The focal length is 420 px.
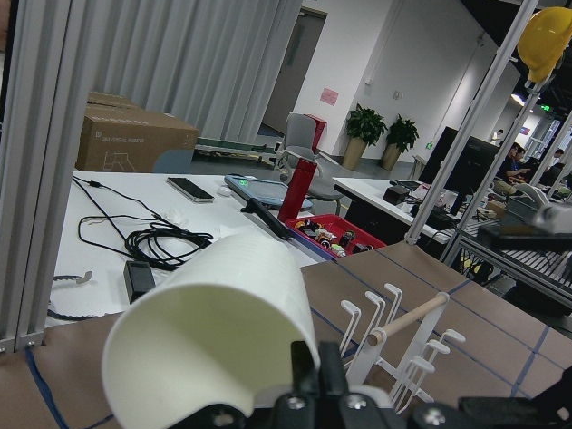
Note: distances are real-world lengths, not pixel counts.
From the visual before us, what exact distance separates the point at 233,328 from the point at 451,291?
42.78 inches

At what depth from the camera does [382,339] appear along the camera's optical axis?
47.6 centimetres

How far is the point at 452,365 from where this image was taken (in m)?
0.813

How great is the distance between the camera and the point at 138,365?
0.163 m

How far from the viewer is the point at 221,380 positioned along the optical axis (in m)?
0.189

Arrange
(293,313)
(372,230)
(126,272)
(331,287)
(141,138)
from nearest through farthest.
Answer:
(293,313)
(126,272)
(331,287)
(372,230)
(141,138)

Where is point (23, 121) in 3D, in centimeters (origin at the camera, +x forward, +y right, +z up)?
(38.2, -23.8, 8.5)

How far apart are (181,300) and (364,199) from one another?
2.023 meters

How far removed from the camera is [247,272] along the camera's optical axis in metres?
0.153

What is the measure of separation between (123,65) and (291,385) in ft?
12.647

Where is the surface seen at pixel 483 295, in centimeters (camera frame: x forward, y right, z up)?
(123.5, 58.3, -23.8)

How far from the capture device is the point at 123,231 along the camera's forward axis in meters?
0.994

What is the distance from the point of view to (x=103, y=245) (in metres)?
0.912

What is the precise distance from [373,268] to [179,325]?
982 millimetres

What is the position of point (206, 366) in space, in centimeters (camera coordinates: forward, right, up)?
(19.0, -3.6, -6.9)

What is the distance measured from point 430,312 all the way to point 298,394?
1.934 feet

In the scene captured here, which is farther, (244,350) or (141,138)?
(141,138)

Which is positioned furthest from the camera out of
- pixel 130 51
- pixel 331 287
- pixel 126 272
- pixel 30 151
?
pixel 130 51

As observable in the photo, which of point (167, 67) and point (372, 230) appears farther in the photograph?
point (167, 67)

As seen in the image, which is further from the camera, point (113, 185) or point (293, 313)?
point (113, 185)

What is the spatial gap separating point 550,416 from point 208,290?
176 mm

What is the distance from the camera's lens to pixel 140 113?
126.14 inches

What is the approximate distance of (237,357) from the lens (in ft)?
0.658
